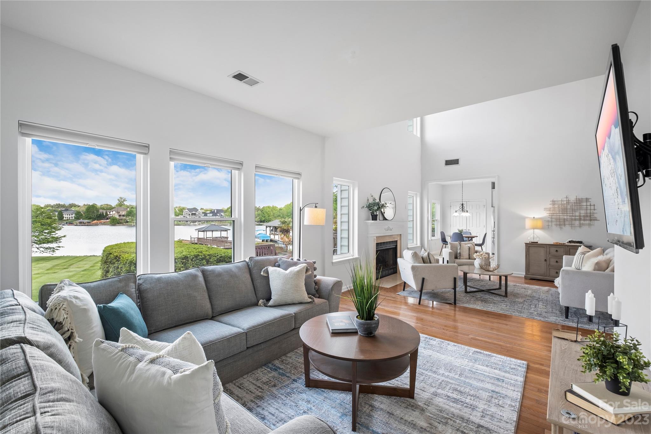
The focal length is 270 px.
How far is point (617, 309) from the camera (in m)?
1.74
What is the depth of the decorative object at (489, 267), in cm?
479.0
